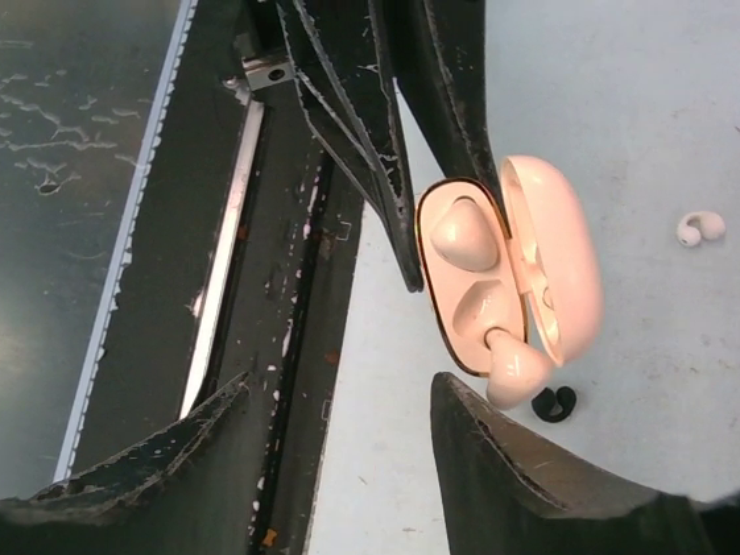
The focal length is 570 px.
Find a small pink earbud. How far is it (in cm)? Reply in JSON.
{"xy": [517, 365], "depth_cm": 13.6}
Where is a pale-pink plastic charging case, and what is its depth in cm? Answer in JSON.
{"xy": [541, 282], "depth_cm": 13.8}
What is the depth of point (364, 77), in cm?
14.6
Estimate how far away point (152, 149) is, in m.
0.397
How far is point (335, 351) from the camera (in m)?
0.368
